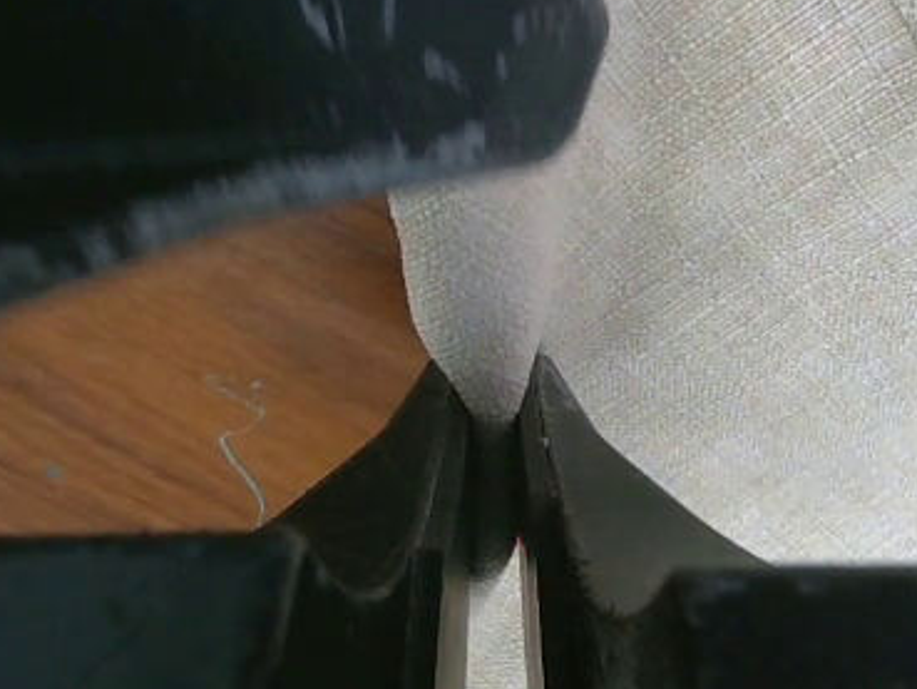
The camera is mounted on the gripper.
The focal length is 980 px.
If the gripper moves 2 cm in the direction it points, is it still short of the cloth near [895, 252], or not?
No
Looking at the image, is the cloth situated on the gripper's left or right?
Right
